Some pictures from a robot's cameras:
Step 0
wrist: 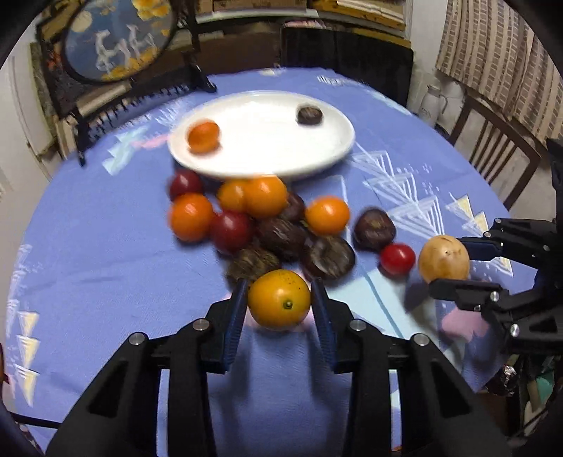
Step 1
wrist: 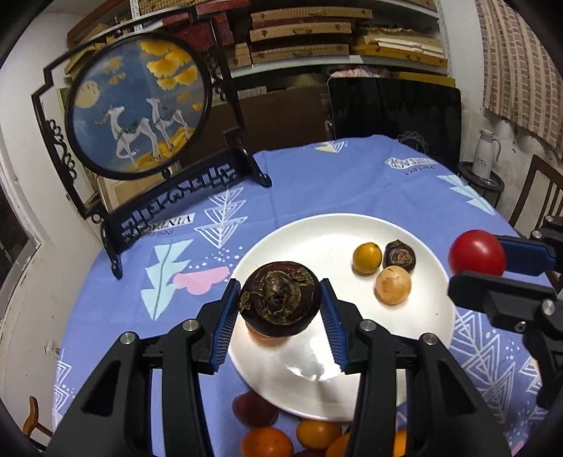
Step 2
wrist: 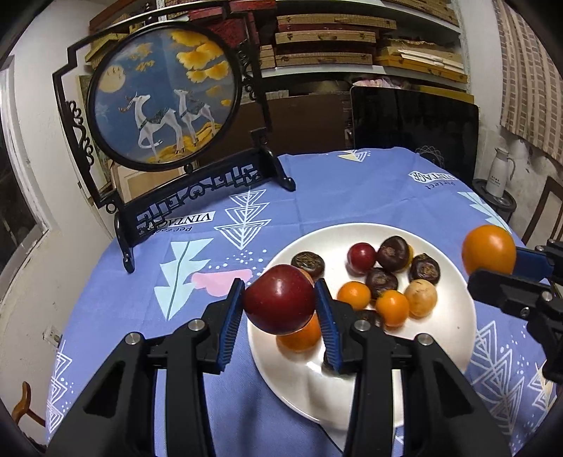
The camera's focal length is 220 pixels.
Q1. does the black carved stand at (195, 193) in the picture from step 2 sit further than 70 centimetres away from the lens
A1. no

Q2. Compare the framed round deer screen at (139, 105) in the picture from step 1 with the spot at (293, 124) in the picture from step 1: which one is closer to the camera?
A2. the framed round deer screen at (139, 105) in the picture from step 1

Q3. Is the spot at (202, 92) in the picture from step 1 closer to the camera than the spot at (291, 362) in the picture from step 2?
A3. no

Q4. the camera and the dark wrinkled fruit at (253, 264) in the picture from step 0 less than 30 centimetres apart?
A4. yes

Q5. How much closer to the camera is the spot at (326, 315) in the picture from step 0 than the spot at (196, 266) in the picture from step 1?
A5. 23.3 centimetres

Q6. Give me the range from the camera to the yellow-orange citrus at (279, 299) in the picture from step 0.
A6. approx. 10.4 centimetres

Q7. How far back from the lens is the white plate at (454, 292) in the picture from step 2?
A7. approx. 18.9 centimetres

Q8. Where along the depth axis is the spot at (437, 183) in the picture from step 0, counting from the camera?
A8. approx. 24.5 centimetres

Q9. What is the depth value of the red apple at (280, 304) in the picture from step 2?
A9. approx. 10.2 centimetres

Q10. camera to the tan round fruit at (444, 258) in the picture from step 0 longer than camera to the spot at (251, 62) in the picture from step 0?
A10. no

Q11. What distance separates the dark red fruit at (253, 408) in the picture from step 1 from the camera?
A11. approx. 13.5 centimetres

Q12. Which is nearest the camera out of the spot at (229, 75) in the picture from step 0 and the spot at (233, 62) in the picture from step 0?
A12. the spot at (229, 75) in the picture from step 0

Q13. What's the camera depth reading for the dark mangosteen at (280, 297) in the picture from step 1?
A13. approx. 9.7 centimetres

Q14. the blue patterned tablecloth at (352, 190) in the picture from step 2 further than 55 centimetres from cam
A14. no

